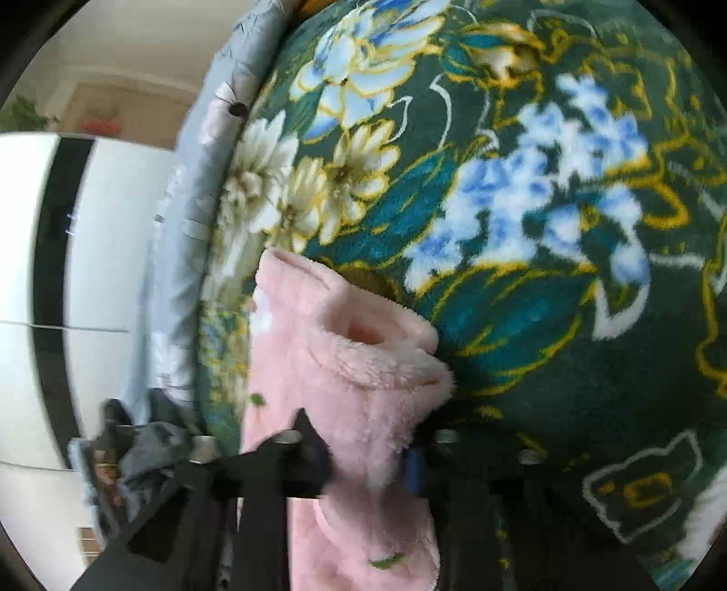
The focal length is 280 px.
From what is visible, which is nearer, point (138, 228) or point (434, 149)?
point (434, 149)

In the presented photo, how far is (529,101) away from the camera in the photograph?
7.9 centimetres

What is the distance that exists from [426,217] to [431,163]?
0.094 feet

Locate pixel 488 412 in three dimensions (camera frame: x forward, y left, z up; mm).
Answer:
(95, -49, -39)

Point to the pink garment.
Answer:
(345, 363)

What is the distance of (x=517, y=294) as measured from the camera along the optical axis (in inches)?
3.59

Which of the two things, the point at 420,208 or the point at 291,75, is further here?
the point at 291,75

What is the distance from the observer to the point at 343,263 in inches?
6.18

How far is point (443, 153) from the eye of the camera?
114mm

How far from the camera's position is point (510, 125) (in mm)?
88

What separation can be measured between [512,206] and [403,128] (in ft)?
0.26

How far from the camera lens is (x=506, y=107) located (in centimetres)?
8.8

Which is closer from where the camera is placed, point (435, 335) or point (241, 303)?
point (435, 335)

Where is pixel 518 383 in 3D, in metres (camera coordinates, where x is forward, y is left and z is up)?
(0.089, -0.057, -0.027)

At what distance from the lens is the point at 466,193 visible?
0.11 metres

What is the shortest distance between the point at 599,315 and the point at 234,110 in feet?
1.44

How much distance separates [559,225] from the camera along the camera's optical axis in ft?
0.26

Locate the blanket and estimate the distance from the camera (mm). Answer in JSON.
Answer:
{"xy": [545, 318], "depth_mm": 83}

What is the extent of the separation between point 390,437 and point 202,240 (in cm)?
36.6
